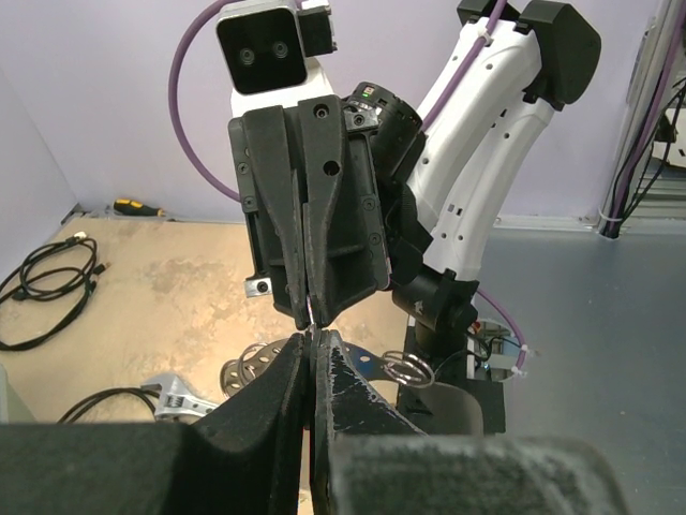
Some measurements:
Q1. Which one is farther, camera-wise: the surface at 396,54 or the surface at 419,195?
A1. The surface at 396,54

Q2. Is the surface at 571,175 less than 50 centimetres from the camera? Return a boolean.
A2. False

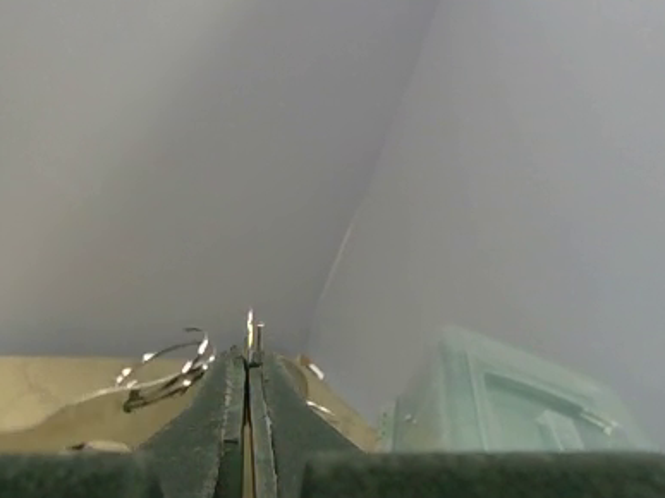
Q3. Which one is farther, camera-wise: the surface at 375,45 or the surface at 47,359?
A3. The surface at 375,45

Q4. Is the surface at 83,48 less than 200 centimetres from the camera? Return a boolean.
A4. True

